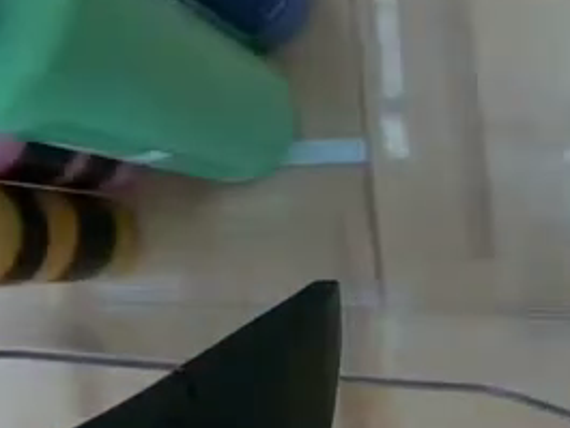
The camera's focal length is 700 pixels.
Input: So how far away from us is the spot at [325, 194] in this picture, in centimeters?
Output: 27.3
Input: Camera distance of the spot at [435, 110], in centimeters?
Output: 25.9
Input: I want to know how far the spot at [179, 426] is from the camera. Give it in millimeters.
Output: 67
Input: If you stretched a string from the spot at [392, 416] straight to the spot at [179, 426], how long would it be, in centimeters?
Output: 20.7
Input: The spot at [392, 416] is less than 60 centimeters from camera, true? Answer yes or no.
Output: Yes
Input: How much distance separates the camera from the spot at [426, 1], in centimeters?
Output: 26.2
